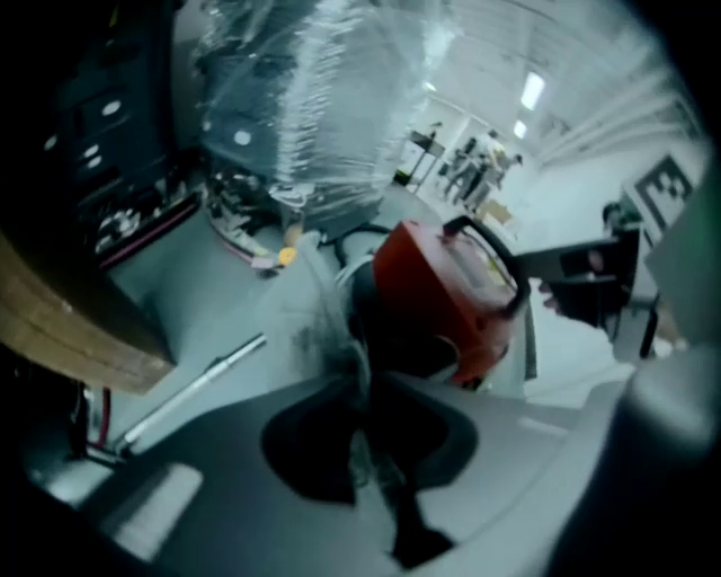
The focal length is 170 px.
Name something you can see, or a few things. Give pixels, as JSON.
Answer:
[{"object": "dark hollow", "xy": [412, 333]}, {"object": "dust bag", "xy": [320, 328]}]

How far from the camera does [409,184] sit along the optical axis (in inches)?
64.24

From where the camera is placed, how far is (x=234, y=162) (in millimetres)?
331

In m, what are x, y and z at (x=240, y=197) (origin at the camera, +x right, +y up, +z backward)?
(-0.418, 0.319, -0.477)

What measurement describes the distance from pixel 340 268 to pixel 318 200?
0.906ft

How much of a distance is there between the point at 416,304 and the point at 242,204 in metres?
0.648

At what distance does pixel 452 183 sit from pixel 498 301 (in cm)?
359.1

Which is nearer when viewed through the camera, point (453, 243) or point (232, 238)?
point (453, 243)

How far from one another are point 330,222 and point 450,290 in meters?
0.565

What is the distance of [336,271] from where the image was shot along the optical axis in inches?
25.61

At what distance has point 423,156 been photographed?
130.1 centimetres

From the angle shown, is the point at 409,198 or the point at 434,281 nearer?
the point at 434,281

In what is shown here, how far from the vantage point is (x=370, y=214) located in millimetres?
811

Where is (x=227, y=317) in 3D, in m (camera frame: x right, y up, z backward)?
(-0.391, -0.082, -0.420)

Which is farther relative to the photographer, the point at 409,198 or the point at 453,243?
the point at 409,198

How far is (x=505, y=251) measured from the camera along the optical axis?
0.481ft

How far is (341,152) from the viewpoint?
1.228 ft

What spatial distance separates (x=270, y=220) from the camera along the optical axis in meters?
0.628
